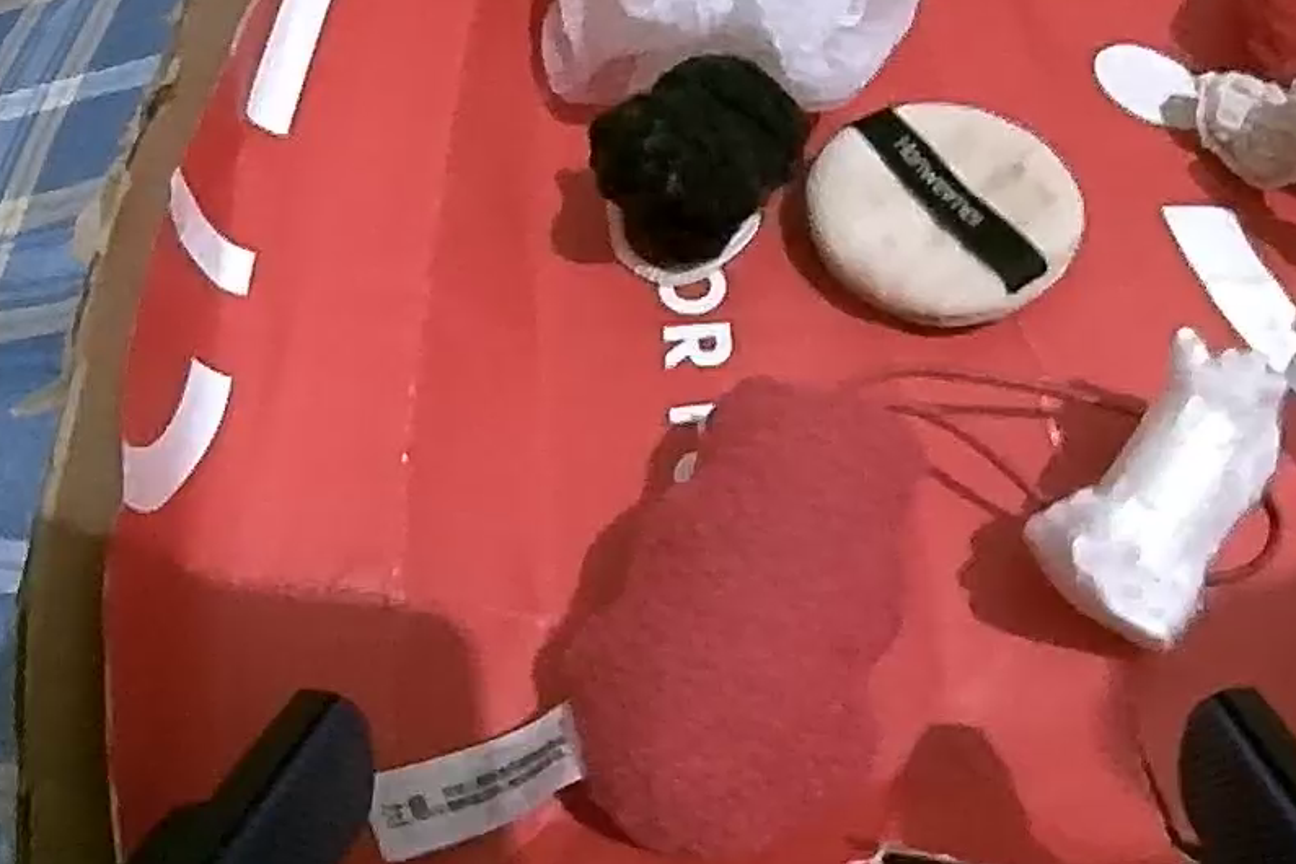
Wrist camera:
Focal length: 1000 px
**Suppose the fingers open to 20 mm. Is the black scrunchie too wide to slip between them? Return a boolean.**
true

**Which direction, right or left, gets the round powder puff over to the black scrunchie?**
left

